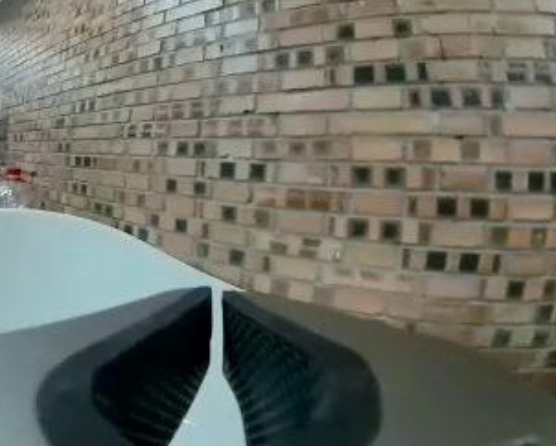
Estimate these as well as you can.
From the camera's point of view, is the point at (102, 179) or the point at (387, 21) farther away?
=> The point at (102, 179)
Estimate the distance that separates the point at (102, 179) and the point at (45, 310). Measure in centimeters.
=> 54.5 cm
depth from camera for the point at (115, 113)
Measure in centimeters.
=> 89.8 cm
